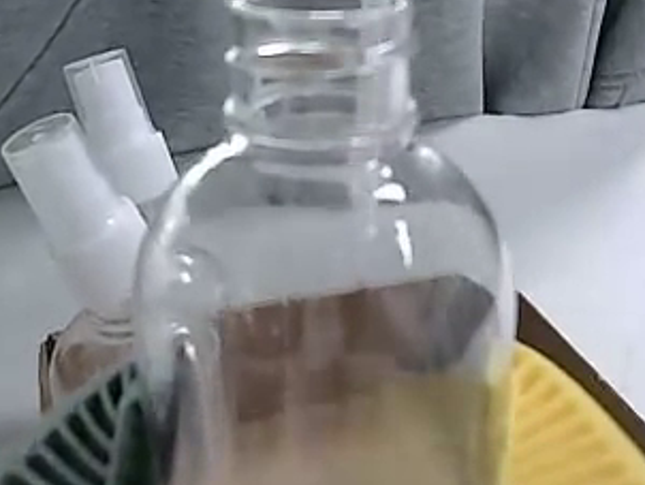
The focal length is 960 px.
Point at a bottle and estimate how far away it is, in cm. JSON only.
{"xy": [323, 353], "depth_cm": 9.3}
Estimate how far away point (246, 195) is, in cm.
9.5
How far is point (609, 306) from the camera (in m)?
0.358
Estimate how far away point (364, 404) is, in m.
0.093
